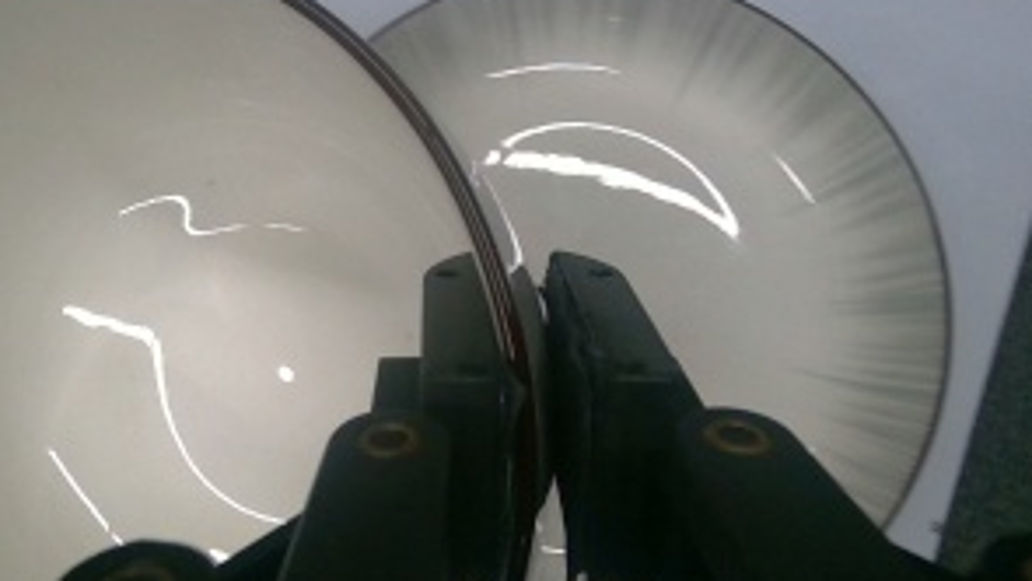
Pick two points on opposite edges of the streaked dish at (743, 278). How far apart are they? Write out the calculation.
Physical size: about 17.0 cm
Opposite edges: (440, 1), (947, 352)
Size in pixels = sqrt((947 - 440)^2 + (352 - 1)^2) = 617 px
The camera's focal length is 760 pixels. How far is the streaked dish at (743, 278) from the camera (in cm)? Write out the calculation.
Distance from the camera = focal length * physical size / size in pixels = 760 * 17.0 / 617 = 20.9 cm
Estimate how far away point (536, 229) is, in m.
0.226
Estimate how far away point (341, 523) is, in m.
0.059
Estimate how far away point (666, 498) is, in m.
0.071
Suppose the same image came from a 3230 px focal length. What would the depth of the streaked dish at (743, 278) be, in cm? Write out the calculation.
Distance from the camera = focal length * physical size / size in pixels = 3230 * 17.0 / 617 = 89.0 cm
